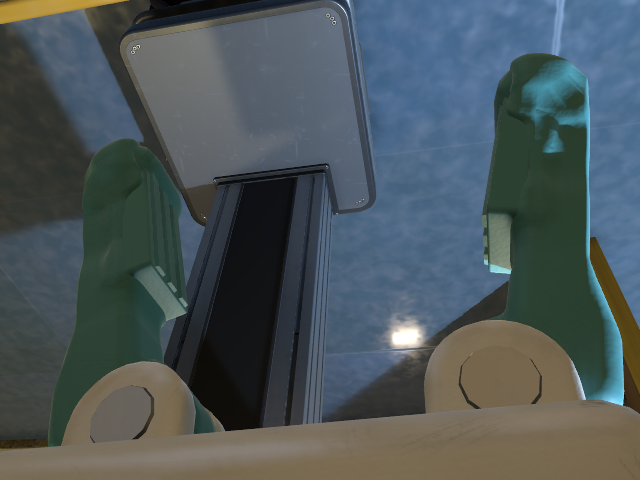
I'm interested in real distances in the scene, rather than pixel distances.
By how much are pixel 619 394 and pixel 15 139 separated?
5.061 feet

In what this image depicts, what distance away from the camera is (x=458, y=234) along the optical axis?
4.890ft

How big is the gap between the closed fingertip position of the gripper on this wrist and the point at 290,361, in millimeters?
646

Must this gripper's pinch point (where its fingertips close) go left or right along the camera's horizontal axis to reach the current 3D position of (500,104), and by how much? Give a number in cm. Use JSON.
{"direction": "right", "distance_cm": 3.4}

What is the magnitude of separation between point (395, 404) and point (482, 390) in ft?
7.047

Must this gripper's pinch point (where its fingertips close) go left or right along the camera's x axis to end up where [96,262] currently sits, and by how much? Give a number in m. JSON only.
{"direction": "left", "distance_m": 0.043}

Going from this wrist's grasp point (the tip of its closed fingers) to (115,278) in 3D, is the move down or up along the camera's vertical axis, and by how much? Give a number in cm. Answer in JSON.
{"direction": "down", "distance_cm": 2.9}

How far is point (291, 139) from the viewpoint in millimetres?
1024

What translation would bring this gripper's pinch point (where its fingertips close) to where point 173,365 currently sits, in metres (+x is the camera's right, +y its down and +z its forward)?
(-0.211, 0.203, 0.654)

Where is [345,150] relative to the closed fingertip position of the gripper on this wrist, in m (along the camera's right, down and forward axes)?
(0.048, -0.149, 0.914)

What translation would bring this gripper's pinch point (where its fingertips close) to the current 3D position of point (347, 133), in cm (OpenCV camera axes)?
(5.1, -17.6, 88.8)

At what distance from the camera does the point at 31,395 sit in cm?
220.1

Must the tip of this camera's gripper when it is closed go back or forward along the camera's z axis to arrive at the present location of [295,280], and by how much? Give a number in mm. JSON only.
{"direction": "forward", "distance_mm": 729}

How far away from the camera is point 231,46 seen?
0.908 m

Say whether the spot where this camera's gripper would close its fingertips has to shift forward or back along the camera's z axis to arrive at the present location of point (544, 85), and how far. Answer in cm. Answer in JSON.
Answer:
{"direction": "back", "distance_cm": 2.5}

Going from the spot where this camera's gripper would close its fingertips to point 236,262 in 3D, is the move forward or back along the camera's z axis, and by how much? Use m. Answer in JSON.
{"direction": "forward", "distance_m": 0.786}

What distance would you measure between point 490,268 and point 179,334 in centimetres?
76.9

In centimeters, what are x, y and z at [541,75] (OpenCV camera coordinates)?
(4.0, -2.9, 9.6)

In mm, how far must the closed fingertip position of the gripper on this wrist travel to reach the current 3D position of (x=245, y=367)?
661

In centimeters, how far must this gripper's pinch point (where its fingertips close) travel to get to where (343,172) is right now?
95.6
